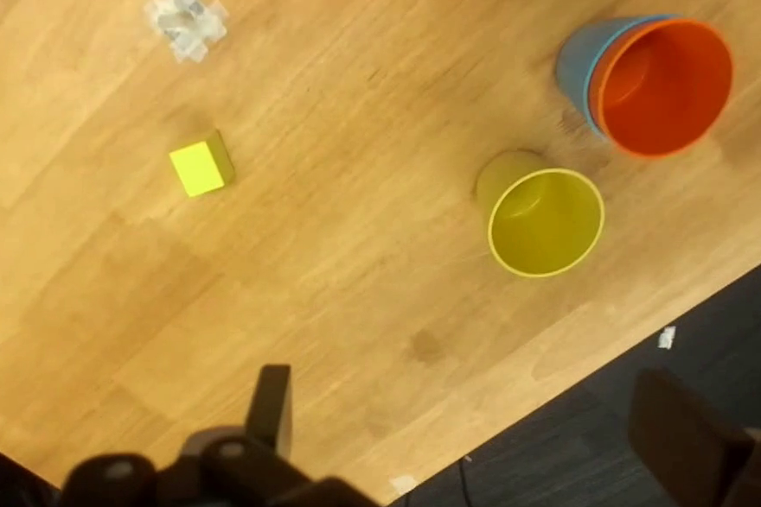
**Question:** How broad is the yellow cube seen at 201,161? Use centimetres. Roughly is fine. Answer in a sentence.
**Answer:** The true width of the yellow cube seen at 201,161 is 4 cm.

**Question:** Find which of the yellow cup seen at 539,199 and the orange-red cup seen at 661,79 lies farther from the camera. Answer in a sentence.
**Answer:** Of the yellow cup seen at 539,199 and the orange-red cup seen at 661,79, the one sitting further away is the yellow cup.

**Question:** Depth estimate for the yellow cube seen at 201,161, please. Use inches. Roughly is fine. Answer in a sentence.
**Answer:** Measured from the camera, the yellow cube seen at 201,161 is 18 in away.

